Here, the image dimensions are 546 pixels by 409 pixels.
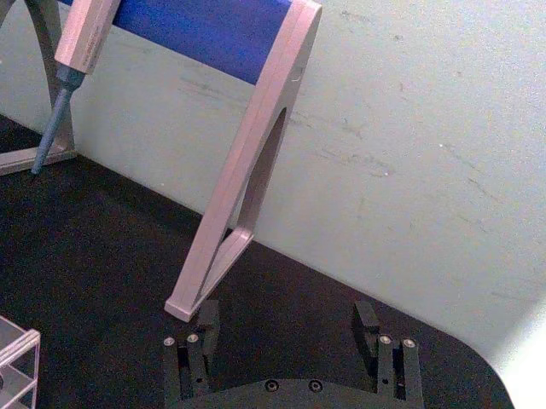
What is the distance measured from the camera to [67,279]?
29.2 cm

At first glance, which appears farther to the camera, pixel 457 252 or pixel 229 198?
pixel 457 252

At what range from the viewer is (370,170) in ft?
1.27

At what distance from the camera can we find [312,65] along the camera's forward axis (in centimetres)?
36.5

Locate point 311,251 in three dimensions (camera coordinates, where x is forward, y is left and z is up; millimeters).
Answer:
(443, -54, -62)

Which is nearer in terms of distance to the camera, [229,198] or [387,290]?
[229,198]

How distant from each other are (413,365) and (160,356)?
0.20 meters

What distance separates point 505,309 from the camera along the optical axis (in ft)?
1.33

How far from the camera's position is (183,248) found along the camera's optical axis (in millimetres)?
386

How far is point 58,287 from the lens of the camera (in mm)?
282

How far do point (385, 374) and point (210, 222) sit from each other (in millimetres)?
188

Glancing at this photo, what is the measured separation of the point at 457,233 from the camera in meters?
0.39

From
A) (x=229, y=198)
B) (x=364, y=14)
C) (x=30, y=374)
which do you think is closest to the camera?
(x=30, y=374)

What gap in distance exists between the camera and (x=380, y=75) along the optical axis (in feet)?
1.15

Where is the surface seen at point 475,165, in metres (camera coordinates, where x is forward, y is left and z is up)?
(0.359, -0.220, 0.042)

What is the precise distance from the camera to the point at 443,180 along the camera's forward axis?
37.2cm

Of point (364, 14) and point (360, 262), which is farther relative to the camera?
point (360, 262)

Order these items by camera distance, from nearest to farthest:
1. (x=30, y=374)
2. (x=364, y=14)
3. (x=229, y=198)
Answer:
1. (x=30, y=374)
2. (x=229, y=198)
3. (x=364, y=14)

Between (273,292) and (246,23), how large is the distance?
0.27 meters

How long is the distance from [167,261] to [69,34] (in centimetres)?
22.2

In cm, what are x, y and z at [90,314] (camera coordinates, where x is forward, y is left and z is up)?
(27.1, 14.7, -9.0)

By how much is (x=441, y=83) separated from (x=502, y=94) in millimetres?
58

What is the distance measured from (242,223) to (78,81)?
8.89 inches
